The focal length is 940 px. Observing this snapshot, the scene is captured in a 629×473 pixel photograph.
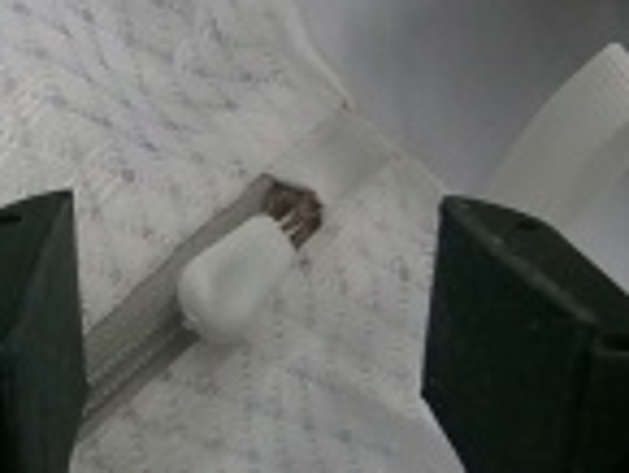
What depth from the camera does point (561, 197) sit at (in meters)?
0.137

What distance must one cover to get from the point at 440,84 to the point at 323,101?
35 millimetres

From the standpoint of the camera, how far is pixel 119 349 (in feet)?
0.397

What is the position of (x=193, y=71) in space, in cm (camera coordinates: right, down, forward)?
(-1.9, -2.5, 14.7)

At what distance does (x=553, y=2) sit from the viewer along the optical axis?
214mm

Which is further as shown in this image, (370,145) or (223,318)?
(370,145)

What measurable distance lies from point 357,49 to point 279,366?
0.222 feet

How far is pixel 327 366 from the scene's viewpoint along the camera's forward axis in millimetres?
135

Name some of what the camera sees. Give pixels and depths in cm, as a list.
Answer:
- zipper track (145, 344): 12.3 cm

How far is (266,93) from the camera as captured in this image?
15.2 cm

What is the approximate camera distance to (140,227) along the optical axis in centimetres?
13.1

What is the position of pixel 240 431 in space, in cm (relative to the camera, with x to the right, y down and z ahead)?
(-1.0, 2.7, 12.7)

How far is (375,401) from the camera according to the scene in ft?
0.457

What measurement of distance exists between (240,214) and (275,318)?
0.016 metres

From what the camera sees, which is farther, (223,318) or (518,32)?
(518,32)

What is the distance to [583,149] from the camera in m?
0.134

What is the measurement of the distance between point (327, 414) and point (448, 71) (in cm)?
7.9
